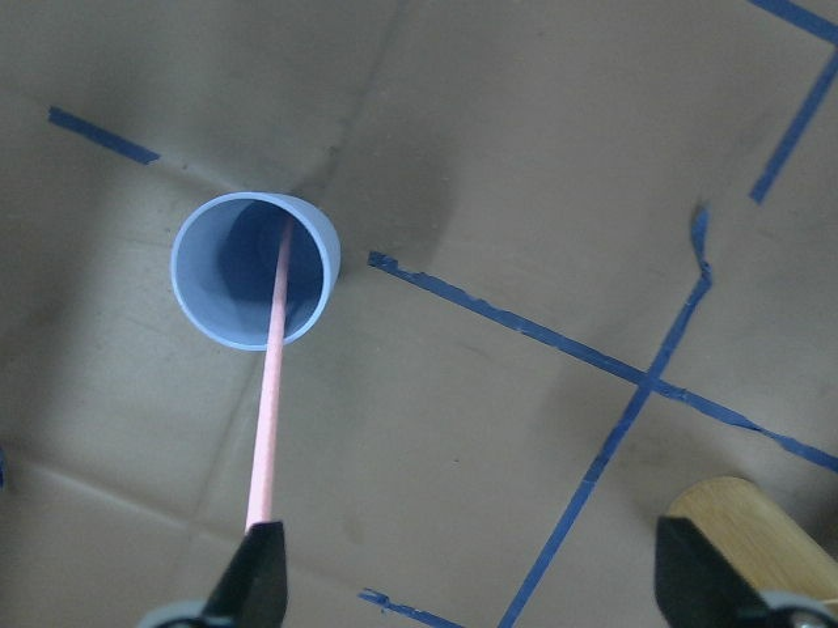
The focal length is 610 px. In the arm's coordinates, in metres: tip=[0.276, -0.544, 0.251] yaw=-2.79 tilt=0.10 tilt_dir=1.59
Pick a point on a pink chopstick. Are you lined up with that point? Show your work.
Pink chopstick: pixel (269, 402)
Going straight down, the gripper lands at: (452, 330)
Offset right in the image ≈ -0.084 m
Offset up in the image ≈ 0.000 m
Image right, in the arm's axes = (cos(yaw), sin(yaw)) = (cos(-2.79), sin(-2.79)) = (-0.939, -0.344)
Image up, in the arm's axes = (-sin(yaw), cos(yaw)) = (0.344, -0.939)
Move = offset right × image right + offset up × image up = -0.084 × (-0.939, -0.344) + 0.000 × (0.344, -0.939) = (0.079, 0.029) m
Target = tip + move = (0.276, -0.544) + (0.079, 0.029) = (0.355, -0.515) m
Length of the move = √(0.079² + 0.029²) = 0.084 m
Lined up (within 0.02 m)? 0.084 ≥ 0.02, so no
